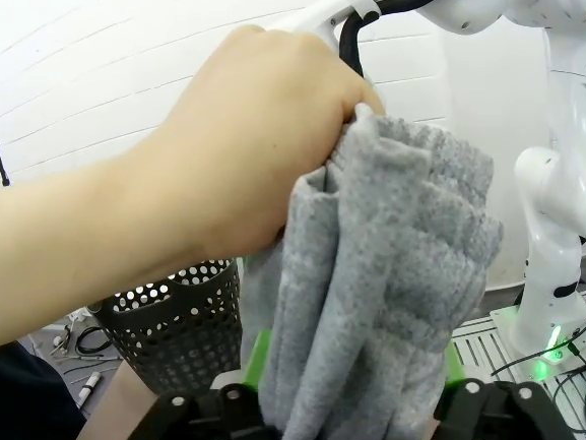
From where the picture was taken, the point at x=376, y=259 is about 7.2 cm away.
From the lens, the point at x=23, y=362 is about 44.7 cm away.
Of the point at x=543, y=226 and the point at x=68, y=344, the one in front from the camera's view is the point at x=543, y=226.
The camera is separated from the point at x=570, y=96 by 40.6 cm.
